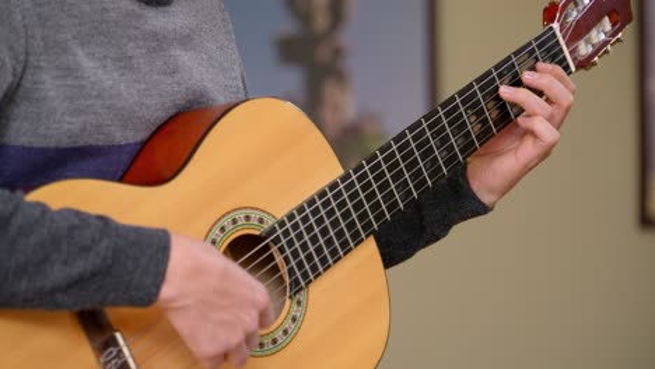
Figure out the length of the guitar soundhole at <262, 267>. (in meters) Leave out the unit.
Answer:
0.09
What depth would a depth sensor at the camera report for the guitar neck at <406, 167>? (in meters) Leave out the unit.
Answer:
1.43
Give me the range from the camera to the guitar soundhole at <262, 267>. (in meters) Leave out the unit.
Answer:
1.34
